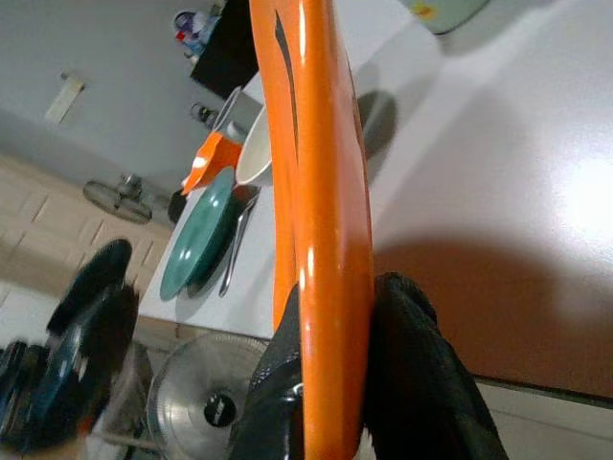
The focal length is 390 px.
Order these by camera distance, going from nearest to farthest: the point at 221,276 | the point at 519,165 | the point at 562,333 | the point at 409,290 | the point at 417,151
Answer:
the point at 409,290, the point at 562,333, the point at 519,165, the point at 417,151, the point at 221,276

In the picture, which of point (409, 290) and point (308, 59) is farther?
point (409, 290)

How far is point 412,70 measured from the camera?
0.294 metres

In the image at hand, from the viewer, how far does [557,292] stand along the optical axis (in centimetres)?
14.6

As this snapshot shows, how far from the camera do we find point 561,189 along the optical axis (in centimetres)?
16.5

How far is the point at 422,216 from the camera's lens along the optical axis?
0.224 m

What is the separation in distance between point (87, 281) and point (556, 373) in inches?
10.70

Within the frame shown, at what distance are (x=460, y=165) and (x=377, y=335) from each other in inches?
6.75

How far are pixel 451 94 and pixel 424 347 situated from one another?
221 mm

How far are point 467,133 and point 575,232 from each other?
9.1 centimetres

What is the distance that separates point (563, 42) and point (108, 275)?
0.306 meters

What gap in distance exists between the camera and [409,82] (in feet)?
0.954

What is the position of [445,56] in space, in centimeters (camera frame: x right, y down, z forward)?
(9.6, -11.9, 26.7)

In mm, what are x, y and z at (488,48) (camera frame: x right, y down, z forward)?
(111, -111, 237)

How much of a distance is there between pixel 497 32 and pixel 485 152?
8.8 centimetres

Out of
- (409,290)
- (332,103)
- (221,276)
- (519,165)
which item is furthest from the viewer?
(221,276)

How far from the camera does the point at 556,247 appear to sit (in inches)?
6.12

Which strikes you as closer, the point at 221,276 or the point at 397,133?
the point at 397,133

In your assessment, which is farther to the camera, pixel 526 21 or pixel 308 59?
pixel 526 21

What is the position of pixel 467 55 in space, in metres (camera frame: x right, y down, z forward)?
(0.104, -0.112, 0.250)

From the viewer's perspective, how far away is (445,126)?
24.0 cm

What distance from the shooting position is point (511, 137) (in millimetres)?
196

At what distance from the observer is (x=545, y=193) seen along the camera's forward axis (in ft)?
0.557
